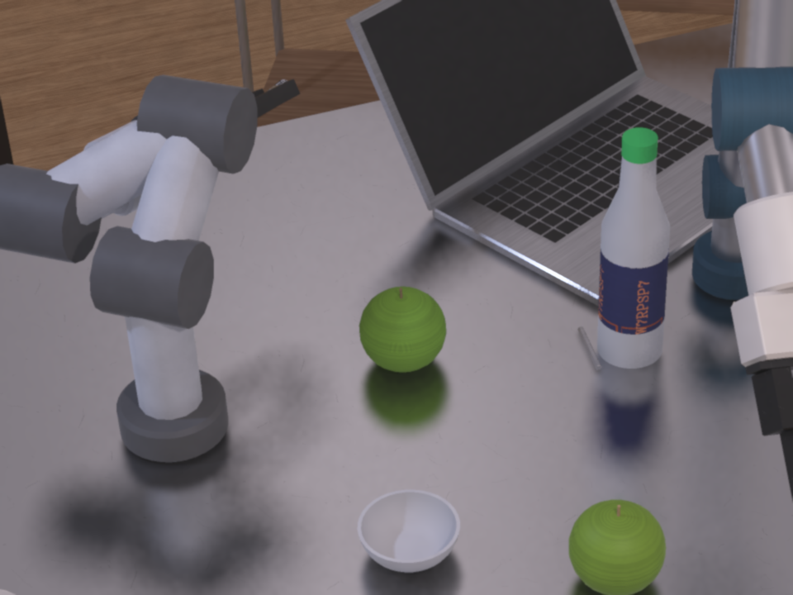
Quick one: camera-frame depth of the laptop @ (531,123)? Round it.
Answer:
7 feet.
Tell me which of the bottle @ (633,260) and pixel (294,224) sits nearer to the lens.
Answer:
The bottle @ (633,260).
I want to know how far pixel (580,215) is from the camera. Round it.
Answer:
6 feet.
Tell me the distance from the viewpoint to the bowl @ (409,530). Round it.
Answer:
5 feet.
